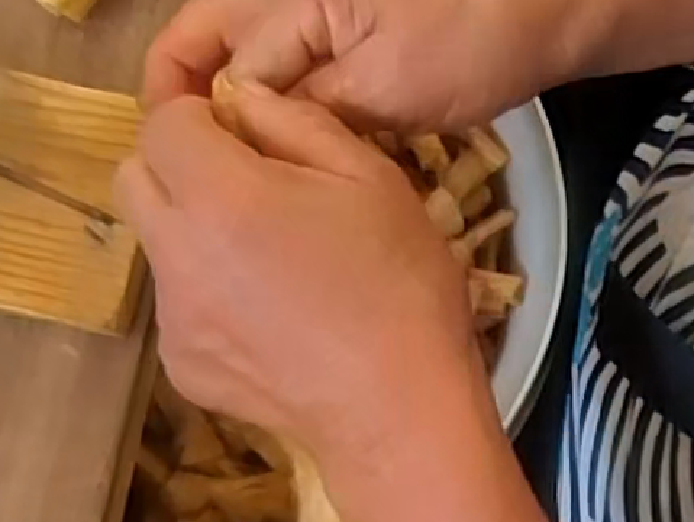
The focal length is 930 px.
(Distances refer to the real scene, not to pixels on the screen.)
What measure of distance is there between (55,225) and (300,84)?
118 mm

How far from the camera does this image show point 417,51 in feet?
0.864

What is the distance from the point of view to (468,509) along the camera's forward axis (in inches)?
8.95

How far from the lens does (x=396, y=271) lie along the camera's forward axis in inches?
9.56

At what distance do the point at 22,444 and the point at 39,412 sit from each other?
1.3cm

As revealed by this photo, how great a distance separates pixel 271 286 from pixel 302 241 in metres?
0.014

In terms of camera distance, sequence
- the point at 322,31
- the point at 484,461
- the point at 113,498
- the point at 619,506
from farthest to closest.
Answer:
the point at 113,498
the point at 619,506
the point at 322,31
the point at 484,461

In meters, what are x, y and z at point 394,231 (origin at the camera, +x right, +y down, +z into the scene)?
(0.013, -0.008, 0.247)

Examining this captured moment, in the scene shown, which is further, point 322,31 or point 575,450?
point 575,450

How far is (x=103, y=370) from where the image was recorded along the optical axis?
0.352m

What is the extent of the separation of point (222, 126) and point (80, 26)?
0.470 feet

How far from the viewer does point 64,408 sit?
13.73 inches

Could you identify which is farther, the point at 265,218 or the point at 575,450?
the point at 575,450

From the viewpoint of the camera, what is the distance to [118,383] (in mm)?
353

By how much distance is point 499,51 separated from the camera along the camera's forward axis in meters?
0.264

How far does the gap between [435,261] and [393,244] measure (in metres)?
0.013

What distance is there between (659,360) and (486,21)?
0.112 m

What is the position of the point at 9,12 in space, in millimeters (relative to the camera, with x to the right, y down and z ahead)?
(-137, -101, 375)

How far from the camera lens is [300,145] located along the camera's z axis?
258 millimetres

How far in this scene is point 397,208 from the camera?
250 millimetres

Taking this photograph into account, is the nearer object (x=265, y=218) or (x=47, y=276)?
(x=265, y=218)

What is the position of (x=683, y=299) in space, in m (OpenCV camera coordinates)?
(0.111, 0.013, 0.303)

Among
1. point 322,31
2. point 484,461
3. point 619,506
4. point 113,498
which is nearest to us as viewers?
point 484,461
